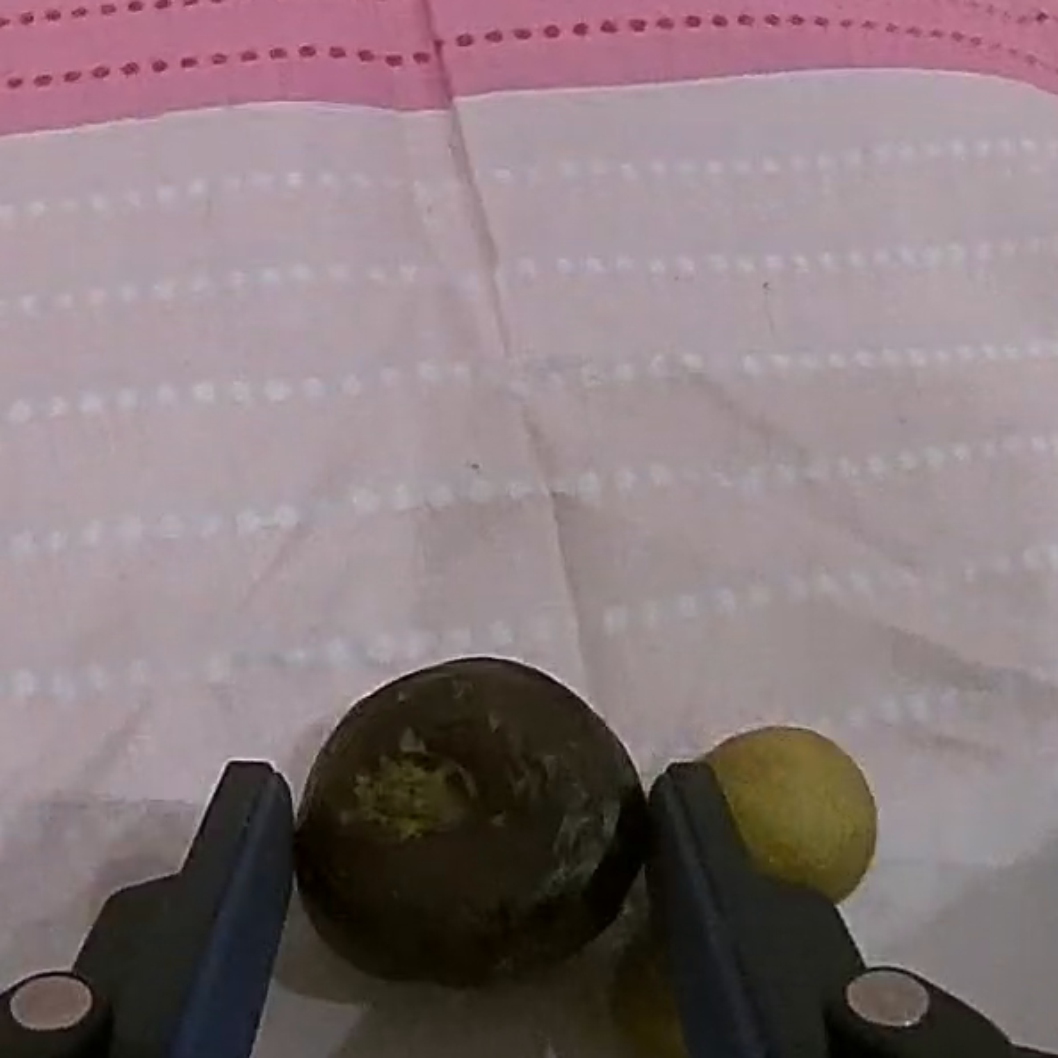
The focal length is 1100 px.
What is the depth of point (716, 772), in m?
0.126
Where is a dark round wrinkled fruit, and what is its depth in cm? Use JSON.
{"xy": [467, 839], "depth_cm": 11.2}
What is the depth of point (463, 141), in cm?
18.4
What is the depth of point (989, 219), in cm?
18.7
